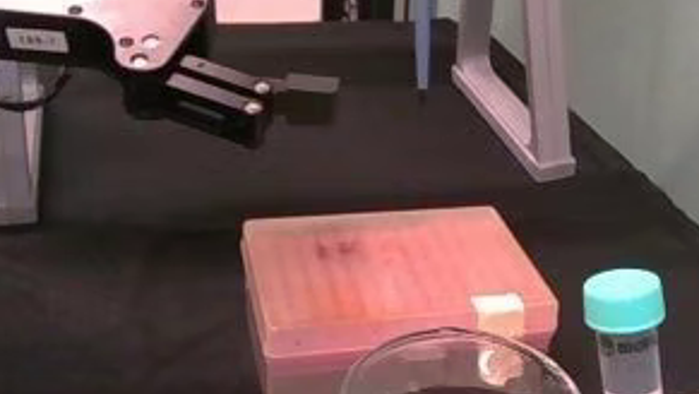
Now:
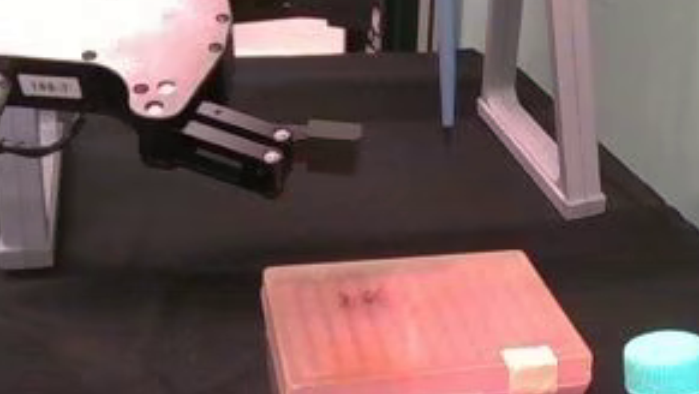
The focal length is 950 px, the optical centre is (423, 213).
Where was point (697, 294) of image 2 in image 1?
[661, 251]
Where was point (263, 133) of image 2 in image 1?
[243, 85]
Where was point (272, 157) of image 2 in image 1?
[253, 108]
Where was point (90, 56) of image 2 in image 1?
[76, 11]
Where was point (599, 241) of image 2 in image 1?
[568, 202]
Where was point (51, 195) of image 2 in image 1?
[34, 154]
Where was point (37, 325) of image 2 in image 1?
[22, 277]
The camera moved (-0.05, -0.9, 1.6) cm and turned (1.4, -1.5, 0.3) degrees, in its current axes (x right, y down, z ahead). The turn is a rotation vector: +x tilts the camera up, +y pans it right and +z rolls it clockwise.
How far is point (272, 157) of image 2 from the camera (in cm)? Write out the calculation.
Match in image 1: (253, 108)
Lens distortion: small
Without the rotation = (253, 108) rotated by (-1.4, 1.5, -0.3) degrees = (278, 133)
Parallax in y = 133 - 157 = -24 px
Pixels from centre = 133 - 213 = -80 px
Depth = (focal length · move down - pixels from centre · move ahead) / parallax = (950 · (-0.9) - (-80) · 1.6) / (-24) = (-855 - (-128)) / (-24) = -727 / (-24) = 30.3 cm
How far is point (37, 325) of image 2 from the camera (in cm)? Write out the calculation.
Match in image 1: (22, 277)
Lens distortion: small
Without the rotation = (22, 277) rotated by (-1.4, 1.5, -0.3) degrees = (51, 302)
Parallax in y = 302 - 325 = -23 px
Pixels from centre = 302 - 213 = 89 px
Depth = (focal length · move down - pixels from centre · move ahead) / parallax = (950 · (-0.9) - 89 · 1.6) / (-23) = (-855 - 142.4) / (-23) = -997.4 / (-23) = 43.4 cm
